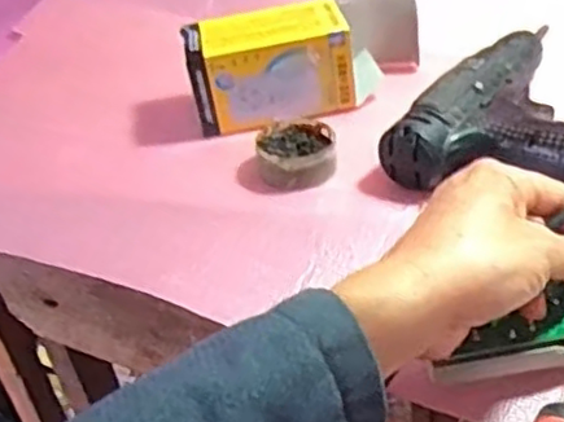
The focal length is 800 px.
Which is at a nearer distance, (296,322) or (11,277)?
(296,322)

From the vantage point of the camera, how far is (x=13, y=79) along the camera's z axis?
68.0cm

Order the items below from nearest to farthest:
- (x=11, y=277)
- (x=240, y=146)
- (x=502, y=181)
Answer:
1. (x=502, y=181)
2. (x=240, y=146)
3. (x=11, y=277)

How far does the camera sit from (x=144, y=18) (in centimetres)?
72.8

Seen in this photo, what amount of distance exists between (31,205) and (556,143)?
34.8 cm

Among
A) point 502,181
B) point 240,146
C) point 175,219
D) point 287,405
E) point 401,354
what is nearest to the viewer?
point 287,405

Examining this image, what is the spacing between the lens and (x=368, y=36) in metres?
0.622

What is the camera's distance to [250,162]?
0.555 metres

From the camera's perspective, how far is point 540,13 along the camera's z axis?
0.641 meters

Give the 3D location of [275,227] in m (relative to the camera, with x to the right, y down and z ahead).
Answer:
(-0.004, 0.010, 0.507)

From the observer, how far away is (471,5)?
666 millimetres

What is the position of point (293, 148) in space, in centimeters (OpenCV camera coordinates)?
(0.8, -4.4, 55.3)

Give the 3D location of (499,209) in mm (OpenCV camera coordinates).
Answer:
(100, -1, 362)

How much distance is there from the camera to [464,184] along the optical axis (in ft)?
1.231

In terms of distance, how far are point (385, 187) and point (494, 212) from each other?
0.172 meters

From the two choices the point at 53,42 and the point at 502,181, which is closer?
the point at 502,181

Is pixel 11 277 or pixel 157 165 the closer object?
pixel 157 165

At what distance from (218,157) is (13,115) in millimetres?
182

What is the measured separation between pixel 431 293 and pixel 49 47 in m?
0.511

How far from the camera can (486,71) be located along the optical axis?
0.539 m

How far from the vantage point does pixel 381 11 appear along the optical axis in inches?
24.12

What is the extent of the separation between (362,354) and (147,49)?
45.7 cm

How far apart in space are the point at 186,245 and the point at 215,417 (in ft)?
0.709
